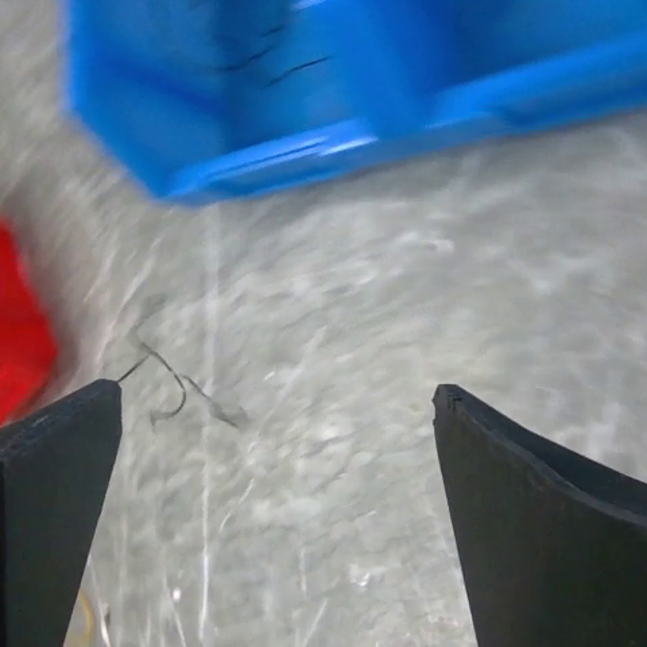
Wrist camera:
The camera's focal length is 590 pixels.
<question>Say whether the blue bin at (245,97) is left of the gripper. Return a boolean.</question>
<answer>true</answer>
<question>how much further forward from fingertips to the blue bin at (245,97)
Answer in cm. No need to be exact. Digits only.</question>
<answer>26</answer>
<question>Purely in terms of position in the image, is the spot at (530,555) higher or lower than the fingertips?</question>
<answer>lower</answer>
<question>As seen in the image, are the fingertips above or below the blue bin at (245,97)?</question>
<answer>below</answer>
